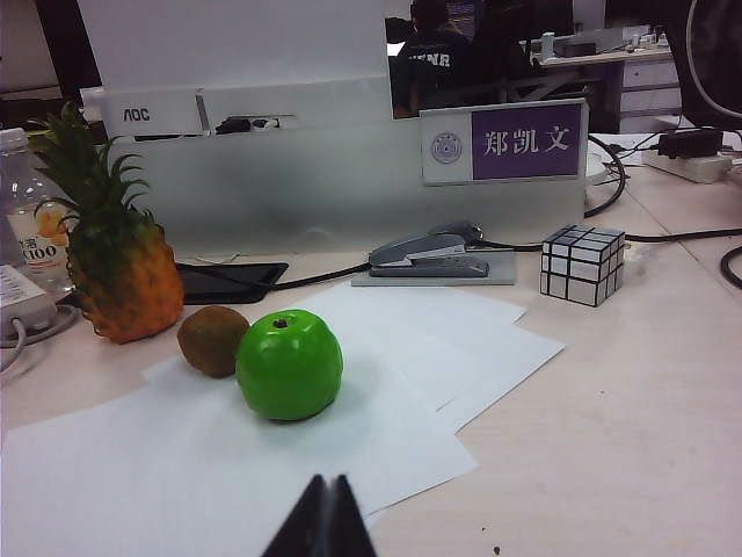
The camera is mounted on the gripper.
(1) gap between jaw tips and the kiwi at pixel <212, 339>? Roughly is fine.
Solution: 37 cm.
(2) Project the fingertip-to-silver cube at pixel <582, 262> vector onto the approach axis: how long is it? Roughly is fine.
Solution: 37 cm.
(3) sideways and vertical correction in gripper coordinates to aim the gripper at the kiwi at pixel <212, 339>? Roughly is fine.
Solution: 13 cm to the left and 19 cm down.
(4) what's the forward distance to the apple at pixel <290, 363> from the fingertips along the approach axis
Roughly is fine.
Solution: 22 cm.
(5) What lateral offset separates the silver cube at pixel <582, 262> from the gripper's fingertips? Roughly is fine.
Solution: 19 cm to the right.
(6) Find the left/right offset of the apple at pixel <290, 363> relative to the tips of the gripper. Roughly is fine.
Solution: 6 cm to the left.
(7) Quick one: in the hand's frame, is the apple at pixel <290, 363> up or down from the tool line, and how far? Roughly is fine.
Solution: 16 cm down.
